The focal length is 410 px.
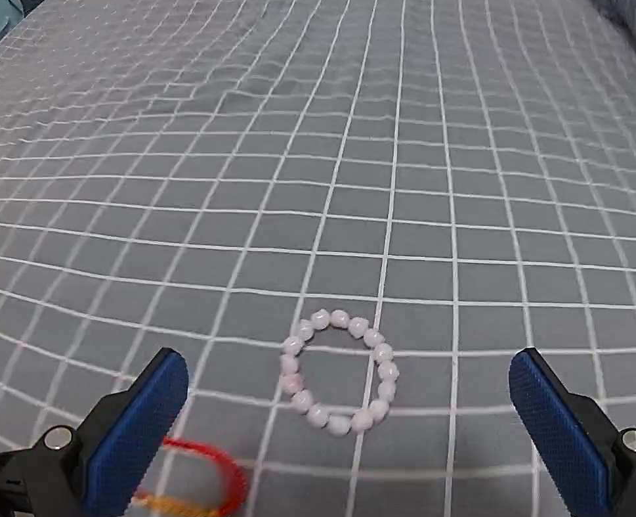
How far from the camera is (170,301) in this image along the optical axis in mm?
266

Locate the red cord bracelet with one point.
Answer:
[197,482]

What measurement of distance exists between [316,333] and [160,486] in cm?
13.2

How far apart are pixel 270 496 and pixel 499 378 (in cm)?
14.6

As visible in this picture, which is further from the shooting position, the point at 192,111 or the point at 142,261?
the point at 192,111

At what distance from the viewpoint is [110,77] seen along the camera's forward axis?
0.51 m

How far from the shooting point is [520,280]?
0.859 feet

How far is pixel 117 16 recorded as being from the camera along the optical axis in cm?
64.7

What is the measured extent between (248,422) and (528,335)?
7.09 inches

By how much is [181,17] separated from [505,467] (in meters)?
0.79

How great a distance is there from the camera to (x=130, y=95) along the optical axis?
466mm

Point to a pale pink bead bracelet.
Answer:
(339, 382)

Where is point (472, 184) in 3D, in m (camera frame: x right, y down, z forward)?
(0.134, -0.064, 0.332)

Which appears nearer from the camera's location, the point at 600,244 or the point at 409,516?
the point at 409,516

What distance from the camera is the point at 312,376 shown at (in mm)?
227

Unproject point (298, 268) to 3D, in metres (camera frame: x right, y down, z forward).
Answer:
(-0.013, 0.007, 0.280)

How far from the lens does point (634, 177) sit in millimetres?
331

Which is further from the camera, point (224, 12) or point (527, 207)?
point (224, 12)

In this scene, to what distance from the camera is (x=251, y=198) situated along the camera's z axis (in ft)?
1.08
